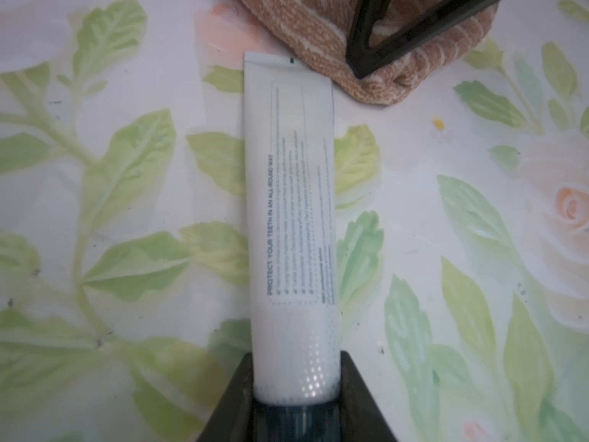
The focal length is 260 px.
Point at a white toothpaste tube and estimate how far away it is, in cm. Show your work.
Location: (291, 200)
Endpoints: (286, 58), (296, 403)
Span in pixels = sqrt((296 - 286)^2 + (403 - 58)^2) = 345 px
Physical span ≈ 14.7 cm
Distance = focal length * physical span / span in pixels = 260 * 14.7 / 345 = 11.1 cm
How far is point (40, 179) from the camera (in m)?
0.101
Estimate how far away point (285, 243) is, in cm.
9.9
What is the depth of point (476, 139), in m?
0.155
